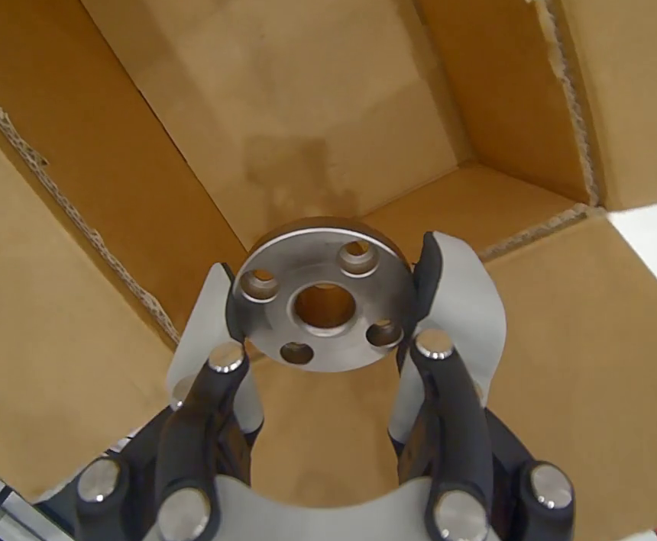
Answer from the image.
Estimate the camera's range to pixel (537, 184). Answer: Maybe 20.9 cm.
Distance of pixel (533, 426) relative to pixel (445, 129)? Answer: Straight line: 23.7 cm.
What's the distance between pixel (638, 394) and pixel (44, 223)? Answer: 26.7 cm or so.
Answer this for the image: pixel (24, 322) closer to the camera than pixel (445, 129)? Yes or no? Answer: yes
how far between pixel (537, 184) and pixel (13, 313) Answer: roughly 28.9 cm
Figure out the depth difference between pixel (44, 223) and the closer pixel (533, 426) Answer: 3.0 cm farther.
